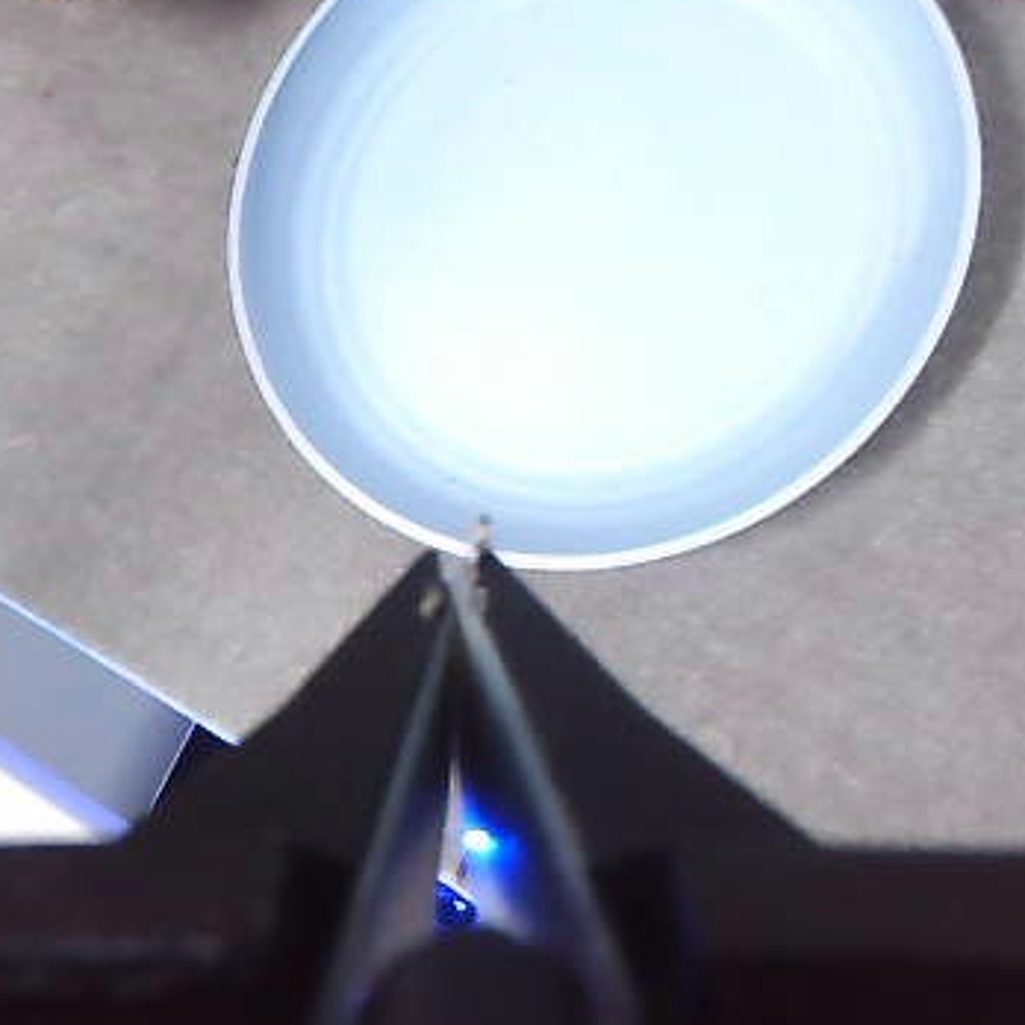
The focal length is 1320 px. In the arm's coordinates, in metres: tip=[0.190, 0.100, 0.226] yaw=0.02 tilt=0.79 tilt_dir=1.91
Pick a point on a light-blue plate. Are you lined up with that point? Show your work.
Light-blue plate: pixel (611, 201)
Spot straight below the gripper: (723, 770)
Error right in the picture: about -0.021 m
Error up in the picture: about 0.149 m
Picture right, in the arm's axes = (cos(yaw), sin(yaw)) = (cos(0.02), sin(0.02)) = (1.000, 0.020)
Picture up, in the arm's axes = (-sin(yaw), cos(yaw)) = (-0.020, 1.000)
Move = error right * picture right + error up * picture up = -0.021 * (1.000, 0.020) + 0.149 * (-0.020, 1.000) = (-0.024, 0.149) m
Goal = tip + move = (0.190, 0.100) + (-0.024, 0.149) = (0.166, 0.249) m
Length of the move = sqrt((-0.024)^2 + 0.149^2) = 0.151 m
Lined up (within 0.02 m)? 0.151 >= 0.02, so no
